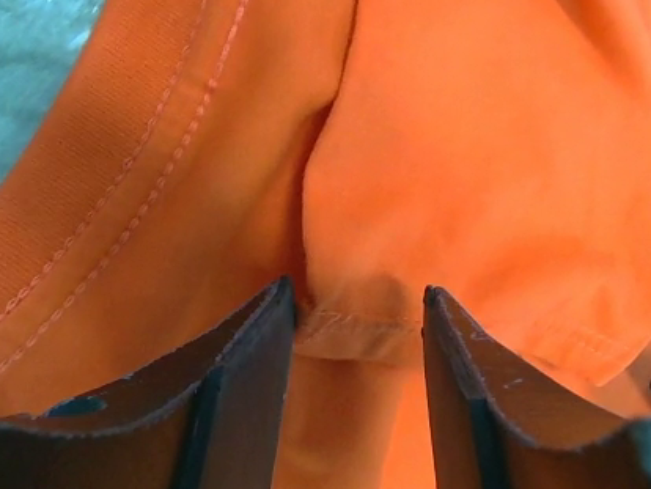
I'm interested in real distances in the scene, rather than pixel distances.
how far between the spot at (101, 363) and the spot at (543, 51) Roughly 14.9 centimeters in a straight line.
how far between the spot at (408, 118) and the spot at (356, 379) Roughly 7.4 centimeters in a straight line.
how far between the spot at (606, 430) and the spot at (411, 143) Roughly 10.7 centimeters in a straight line.
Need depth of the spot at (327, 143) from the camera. Approximately 14.9 centimeters.
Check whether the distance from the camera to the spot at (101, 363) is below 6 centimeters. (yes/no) No
